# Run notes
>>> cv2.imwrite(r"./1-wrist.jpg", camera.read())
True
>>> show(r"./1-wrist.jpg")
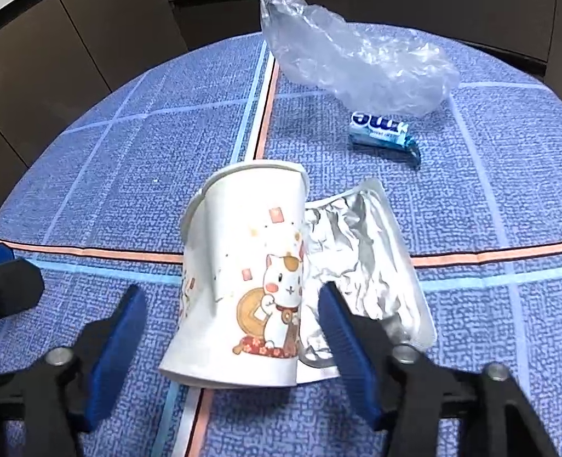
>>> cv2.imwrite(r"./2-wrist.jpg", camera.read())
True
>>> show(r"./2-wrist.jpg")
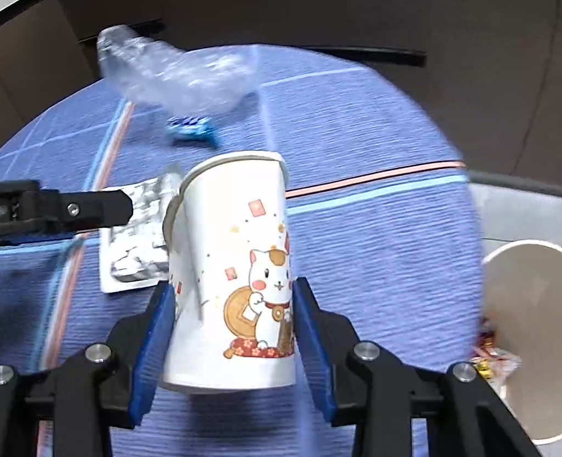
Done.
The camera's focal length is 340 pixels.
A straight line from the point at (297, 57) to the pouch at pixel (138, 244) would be 11 inches long.
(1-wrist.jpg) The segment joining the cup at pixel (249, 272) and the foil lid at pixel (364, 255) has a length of 3 inches.
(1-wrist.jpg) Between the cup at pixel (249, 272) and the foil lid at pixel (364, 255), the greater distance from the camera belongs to the foil lid.
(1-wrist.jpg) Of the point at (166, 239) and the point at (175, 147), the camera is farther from the point at (175, 147).
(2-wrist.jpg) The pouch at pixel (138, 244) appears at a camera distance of 8 inches.
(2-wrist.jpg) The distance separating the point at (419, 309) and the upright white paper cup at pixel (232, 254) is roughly 4 inches.
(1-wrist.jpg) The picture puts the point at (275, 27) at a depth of 7 inches.
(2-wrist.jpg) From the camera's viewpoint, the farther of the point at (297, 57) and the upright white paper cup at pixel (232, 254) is the point at (297, 57).
